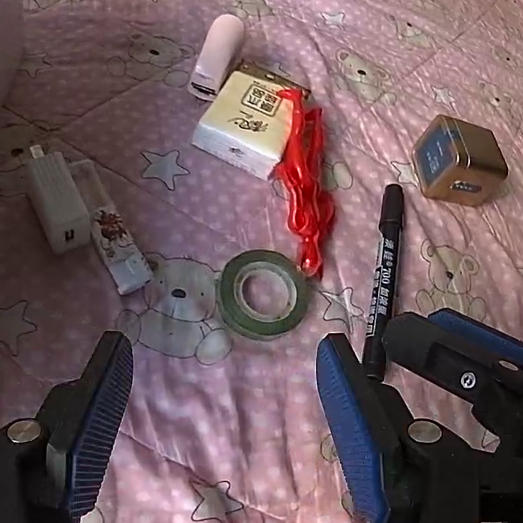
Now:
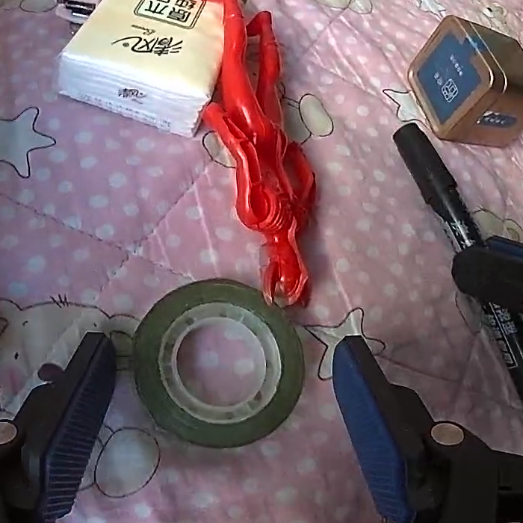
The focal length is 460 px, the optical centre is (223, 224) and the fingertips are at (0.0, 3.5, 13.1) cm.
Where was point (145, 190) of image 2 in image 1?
[238, 206]
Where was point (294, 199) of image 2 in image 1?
[319, 220]
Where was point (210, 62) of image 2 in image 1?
[282, 138]
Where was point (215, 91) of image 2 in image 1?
[283, 156]
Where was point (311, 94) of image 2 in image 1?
[341, 162]
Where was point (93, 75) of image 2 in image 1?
[214, 137]
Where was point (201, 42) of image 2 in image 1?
[278, 125]
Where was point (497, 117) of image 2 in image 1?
[465, 185]
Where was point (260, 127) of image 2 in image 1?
[306, 179]
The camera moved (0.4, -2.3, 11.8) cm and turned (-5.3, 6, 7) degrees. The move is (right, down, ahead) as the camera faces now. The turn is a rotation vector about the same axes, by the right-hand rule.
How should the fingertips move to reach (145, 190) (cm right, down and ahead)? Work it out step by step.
In image 1: (238, 206)
Lens distortion: small
With the camera's turn undone = (238, 206) rotated by (5.3, -6, -7) degrees = (185, 164)
Disparity in x = 185 - 145 = 40 px
Pixels from centre = 185 - 223 = -38 px
Depth = (focal length * move right - pixels from centre * move ahead) / disparity = (460 * 0.4 - (-38) * 11.8) / 40 = (184 - (-448.4)) / 40 = 632.4 / 40 = 15.8 cm
Right of the camera = (x - centre x) * depth / focal length = (145 - 223) * 15.8 / 460 = -2.7 cm
Down from the camera = (y - centre y) * depth / focal length = (190 - 224) * 15.8 / 460 = -1.2 cm
From the fingertips = (right, down, depth) - fingertips = (-2.7, -1.2, 15.8) - (0.0, 3.5, 13.1) = (-2.7, -4.7, 2.7) cm
Between the fingers? no
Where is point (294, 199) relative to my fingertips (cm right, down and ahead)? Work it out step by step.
In image 1: (319, 220)
Lens distortion: small
With the camera's turn undone = (319, 220) rotated by (5.3, -6, -7) degrees = (266, 169)
Disparity in y = 169 - 199 = -30 px
Pixels from centre = 169 - 224 = -55 px
Depth = (focal length * move down - pixels from centre * move ahead) / disparity = (460 * (-2.3) - (-55) * 11.8) / (-30) = (-1058 - (-649)) / (-30) = -409 / (-30) = 13.6 cm
Right of the camera = (x - centre x) * depth / focal length = (294 - 223) * 13.6 / 460 = 2.1 cm
Down from the camera = (y - centre y) * depth / focal length = (199 - 224) * 13.6 / 460 = -0.7 cm
From the fingertips = (right, down, depth) - fingertips = (2.1, -0.7, 13.6) - (0.0, 3.5, 13.1) = (2.1, -4.2, 0.5) cm
Between the fingers? no
